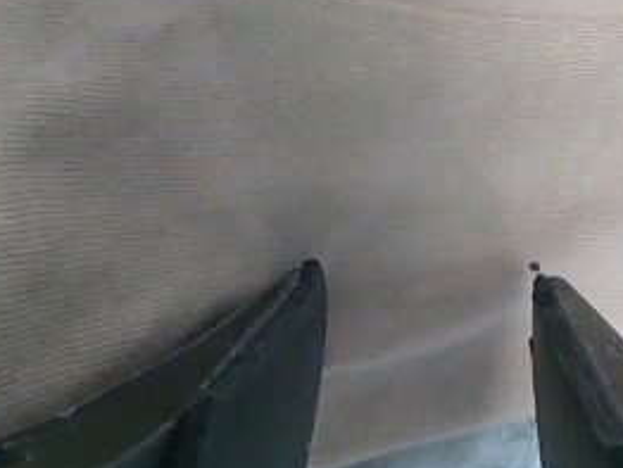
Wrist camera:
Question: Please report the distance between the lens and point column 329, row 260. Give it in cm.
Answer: Approximately 15.5 cm

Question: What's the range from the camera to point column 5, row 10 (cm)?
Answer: Approximately 12.3 cm

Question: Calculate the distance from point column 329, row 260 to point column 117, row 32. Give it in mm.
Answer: Approximately 50 mm

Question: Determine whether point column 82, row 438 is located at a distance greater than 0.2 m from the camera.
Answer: No

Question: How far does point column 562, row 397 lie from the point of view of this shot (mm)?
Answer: Approximately 105 mm

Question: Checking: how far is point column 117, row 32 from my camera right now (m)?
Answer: Approximately 0.130 m

